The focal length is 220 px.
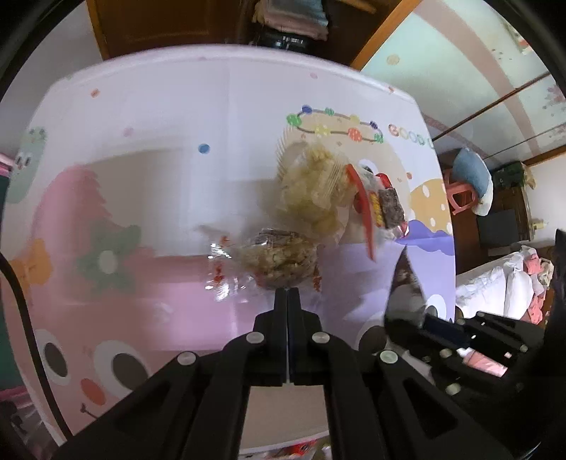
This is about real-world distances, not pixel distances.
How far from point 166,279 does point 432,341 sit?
0.192m

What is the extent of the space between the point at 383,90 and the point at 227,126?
0.255 m

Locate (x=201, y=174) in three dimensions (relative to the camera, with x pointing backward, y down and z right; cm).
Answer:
(-17.1, -5.5, -6.8)

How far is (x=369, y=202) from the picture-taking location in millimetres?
167

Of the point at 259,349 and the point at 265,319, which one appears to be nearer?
the point at 259,349

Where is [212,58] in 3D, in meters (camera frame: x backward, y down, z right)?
(-0.188, -0.224, -0.085)

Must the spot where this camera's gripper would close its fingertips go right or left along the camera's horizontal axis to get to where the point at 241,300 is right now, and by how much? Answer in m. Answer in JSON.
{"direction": "left", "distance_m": 0.031}

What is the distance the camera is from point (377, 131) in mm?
231

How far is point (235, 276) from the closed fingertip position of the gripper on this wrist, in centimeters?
5.2

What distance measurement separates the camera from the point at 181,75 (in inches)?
6.93

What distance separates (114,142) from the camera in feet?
0.495

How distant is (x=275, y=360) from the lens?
0.226 ft

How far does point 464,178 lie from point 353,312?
56.20 inches

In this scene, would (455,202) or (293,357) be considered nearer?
(293,357)

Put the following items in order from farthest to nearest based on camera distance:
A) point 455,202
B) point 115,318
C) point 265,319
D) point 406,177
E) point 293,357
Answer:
1. point 455,202
2. point 406,177
3. point 115,318
4. point 265,319
5. point 293,357

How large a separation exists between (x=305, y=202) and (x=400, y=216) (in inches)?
4.12

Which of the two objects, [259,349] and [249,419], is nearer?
[259,349]

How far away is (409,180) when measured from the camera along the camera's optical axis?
0.763 ft

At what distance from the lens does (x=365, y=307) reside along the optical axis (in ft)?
0.635

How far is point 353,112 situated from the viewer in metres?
0.225

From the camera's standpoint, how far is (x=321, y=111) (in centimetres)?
21.2

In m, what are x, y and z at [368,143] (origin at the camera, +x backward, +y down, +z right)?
(-0.222, -0.113, 0.101)

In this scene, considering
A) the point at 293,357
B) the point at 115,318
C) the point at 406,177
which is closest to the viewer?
the point at 293,357

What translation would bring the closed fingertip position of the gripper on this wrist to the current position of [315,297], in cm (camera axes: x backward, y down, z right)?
(-5.1, 1.4, 2.9)

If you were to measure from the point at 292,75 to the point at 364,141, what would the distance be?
0.394 feet

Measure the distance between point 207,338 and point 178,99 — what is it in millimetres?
230

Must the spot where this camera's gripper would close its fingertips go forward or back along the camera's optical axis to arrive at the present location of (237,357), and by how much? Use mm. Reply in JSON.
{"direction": "back", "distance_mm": 65}
